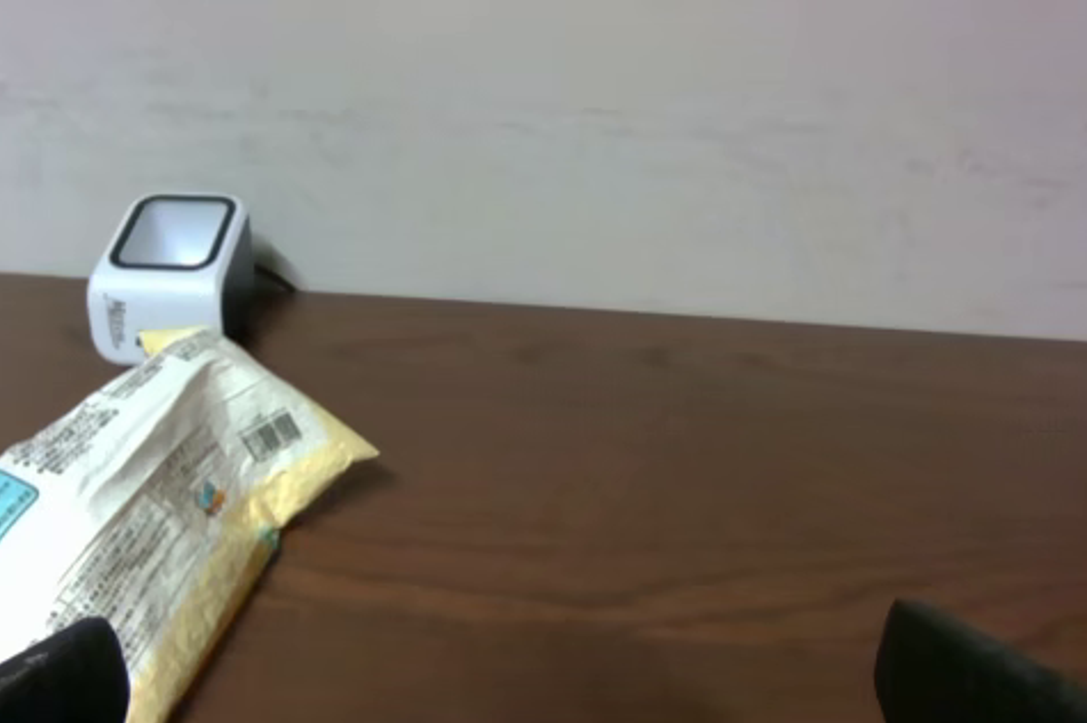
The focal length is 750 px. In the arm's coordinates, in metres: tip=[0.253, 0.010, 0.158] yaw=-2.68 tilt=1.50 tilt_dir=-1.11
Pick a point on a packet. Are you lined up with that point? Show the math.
Packet: pixel (117, 522)
Spot straight below the gripper: below the image
Error right in the image ≈ -0.134 m
Error up in the image ≈ 0.151 m
Image right, in the arm's axes = (cos(yaw), sin(yaw)) = (cos(-2.68), sin(-2.68)) = (-0.895, -0.445)
Image up, in the arm's axes = (-sin(yaw), cos(yaw)) = (0.445, -0.895)
Move = error right × image right + error up × image up = -0.134 × (-0.895, -0.445) + 0.151 × (0.445, -0.895) = (0.187, -0.076) m
Target = tip + move = (0.253, 0.010) + (0.187, -0.076) = (0.440, -0.066) m
Distance to move = √(0.187² + (-0.076)²) = 0.202 m
Lined up (within 0.02 m)? 0.202 ≥ 0.02, so no
